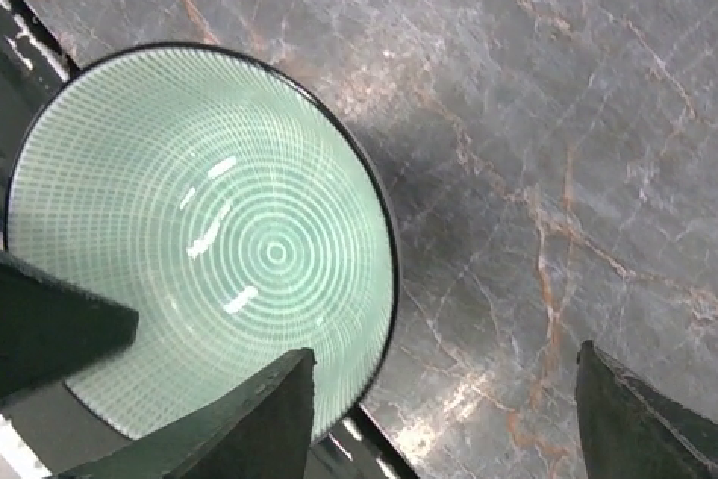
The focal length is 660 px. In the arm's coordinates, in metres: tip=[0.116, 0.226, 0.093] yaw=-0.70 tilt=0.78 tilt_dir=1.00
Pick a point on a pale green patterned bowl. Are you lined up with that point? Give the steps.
Pale green patterned bowl: pixel (197, 203)
Where the gripper would land if lowered straight down: (478, 308)
Offset right in the picture ≈ -0.083 m
Offset up in the picture ≈ 0.036 m
Picture right, in the arm's axes = (cos(yaw), sin(yaw)) = (cos(-0.70), sin(-0.70)) = (0.765, -0.644)
Picture up, in the arm's axes = (-sin(yaw), cos(yaw)) = (0.644, 0.765)
Move = offset right · picture right + offset up · picture up = -0.083 · (0.765, -0.644) + 0.036 · (0.644, 0.765) = (-0.040, 0.081) m
Target = tip + move = (0.116, 0.226) + (-0.040, 0.081) = (0.076, 0.307) m
Length of the move = √((-0.040)² + 0.081²) = 0.090 m
Lined up (within 0.02 m)? 0.090 ≥ 0.02, so no
